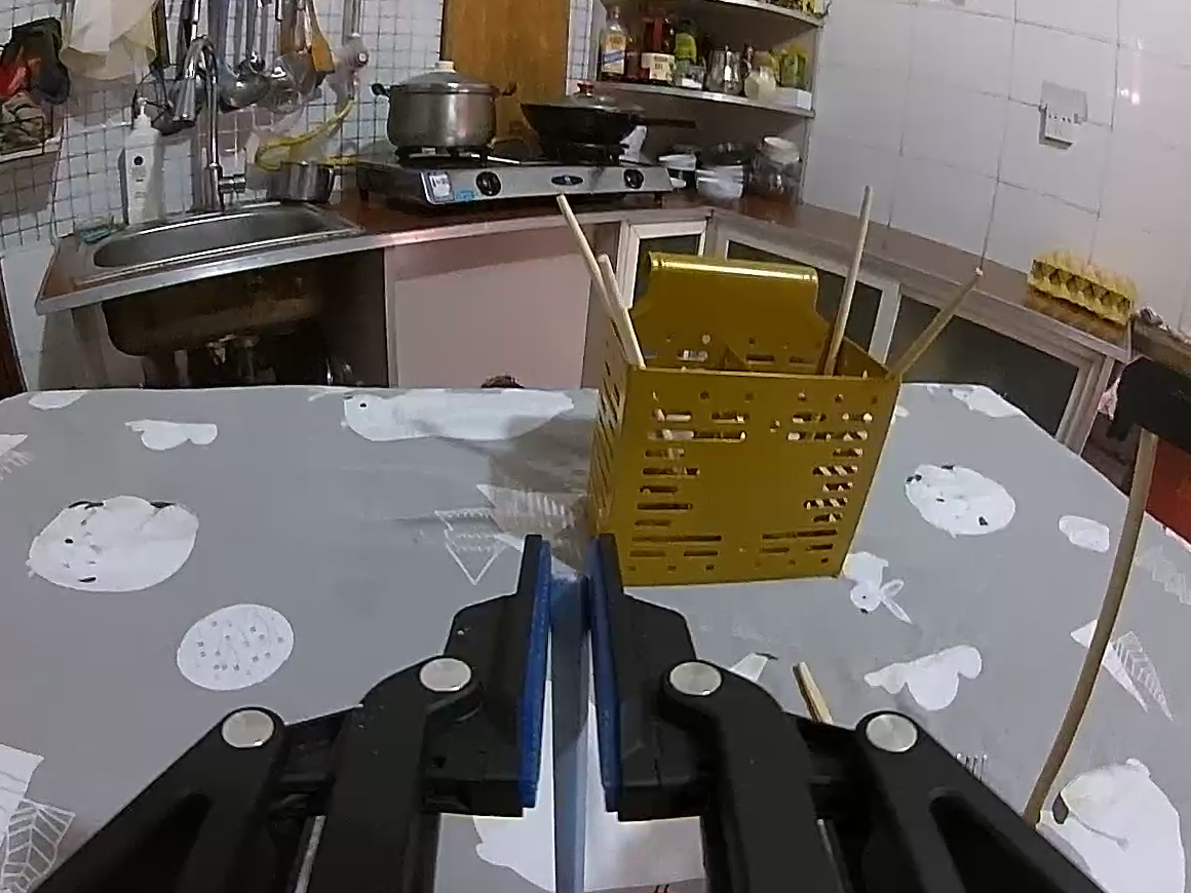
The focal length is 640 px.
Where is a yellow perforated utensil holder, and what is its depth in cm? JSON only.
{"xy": [735, 461], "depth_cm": 31.2}
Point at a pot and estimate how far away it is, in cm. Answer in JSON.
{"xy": [439, 109], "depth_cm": 121.8}
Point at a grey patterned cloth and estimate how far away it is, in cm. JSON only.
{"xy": [114, 568], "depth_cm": 28.9}
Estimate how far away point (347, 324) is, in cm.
125.1
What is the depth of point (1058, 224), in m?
1.33
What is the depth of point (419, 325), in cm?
121.6
